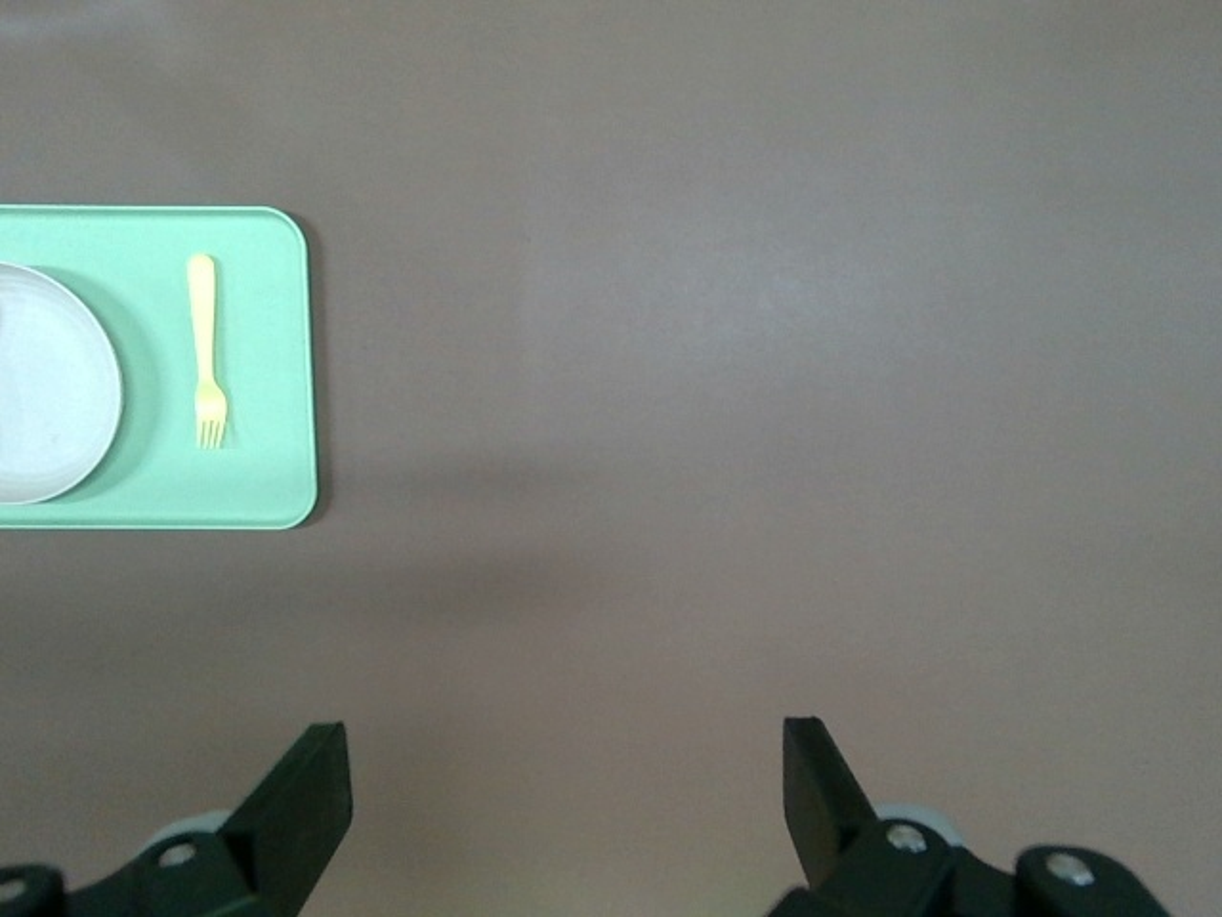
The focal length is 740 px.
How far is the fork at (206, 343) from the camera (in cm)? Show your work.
True span: about 15.9 cm
Opposite edges: (201, 254), (213, 447)
Apparent span = sqrt((213 - 201)^2 + (447 - 254)^2) = 193 px
Depth = focal length * true span / apparent span = 740 * 15.9 / 193 = 61.0 cm
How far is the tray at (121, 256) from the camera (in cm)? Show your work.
True span: about 26.7 cm
Opposite edges: (158, 207), (158, 528)
Apparent span = 528 - 207 = 321 px
Depth = focal length * true span / apparent span = 740 * 26.7 / 321 = 61.6 cm
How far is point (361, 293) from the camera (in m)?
0.61
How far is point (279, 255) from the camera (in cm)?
60.2
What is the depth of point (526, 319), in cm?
61.0
